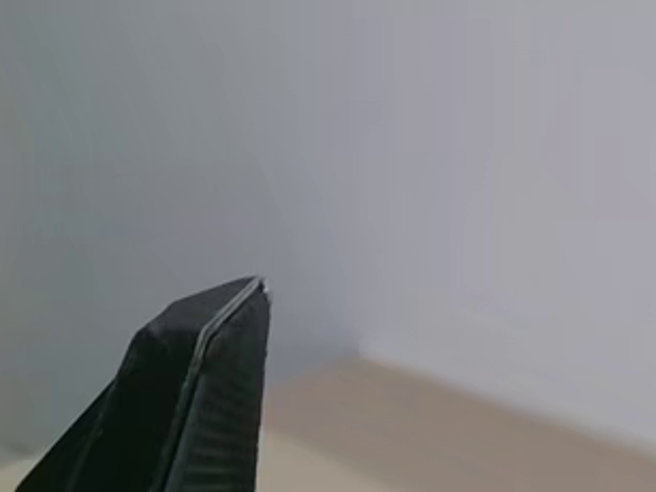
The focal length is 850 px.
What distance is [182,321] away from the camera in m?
0.080

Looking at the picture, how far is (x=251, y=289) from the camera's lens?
9.4cm

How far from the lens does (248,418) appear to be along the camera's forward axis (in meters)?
0.086

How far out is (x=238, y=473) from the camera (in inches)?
3.20

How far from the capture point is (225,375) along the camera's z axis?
3.01 inches

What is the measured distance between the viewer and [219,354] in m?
0.075

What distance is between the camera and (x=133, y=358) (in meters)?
0.077

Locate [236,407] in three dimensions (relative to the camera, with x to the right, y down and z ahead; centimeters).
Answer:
(-0.9, 1.5, 8.1)

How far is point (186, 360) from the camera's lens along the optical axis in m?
0.072

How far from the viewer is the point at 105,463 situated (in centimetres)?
6.6
